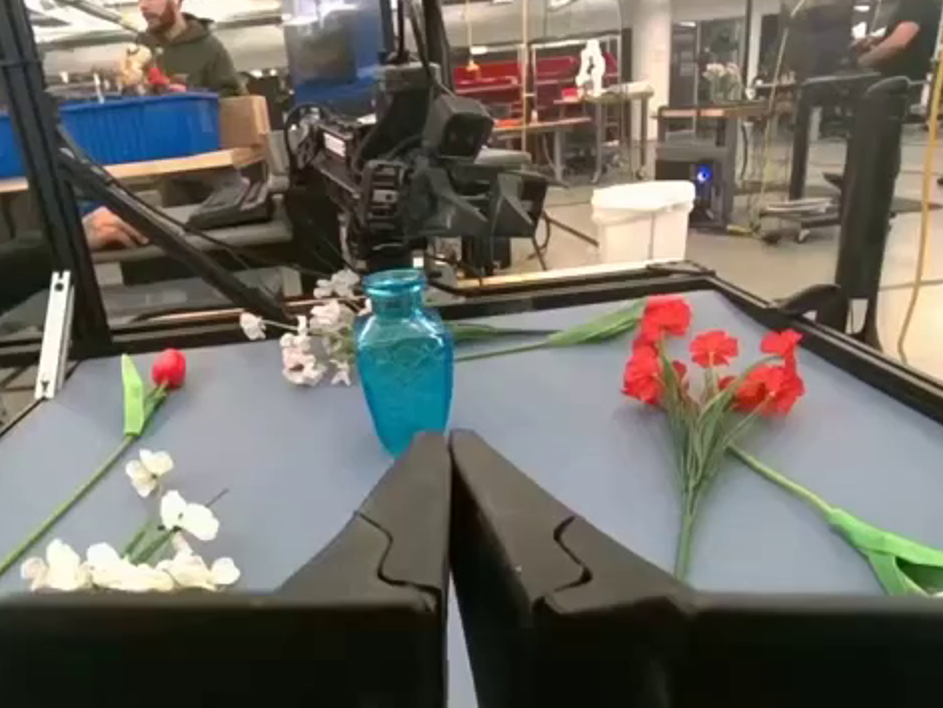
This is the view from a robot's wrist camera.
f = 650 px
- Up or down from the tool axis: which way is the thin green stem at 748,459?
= down
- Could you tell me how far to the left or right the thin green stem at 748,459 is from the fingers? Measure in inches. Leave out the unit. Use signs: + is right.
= +8.3
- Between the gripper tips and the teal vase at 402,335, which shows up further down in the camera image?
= the gripper tips
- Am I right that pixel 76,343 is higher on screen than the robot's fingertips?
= yes
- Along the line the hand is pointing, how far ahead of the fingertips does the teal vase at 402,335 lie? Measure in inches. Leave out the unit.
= 12.7
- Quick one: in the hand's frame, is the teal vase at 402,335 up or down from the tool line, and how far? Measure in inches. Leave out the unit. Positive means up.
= -3.5
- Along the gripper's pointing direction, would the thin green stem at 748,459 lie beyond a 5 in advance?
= yes
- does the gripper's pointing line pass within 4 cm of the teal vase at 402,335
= no
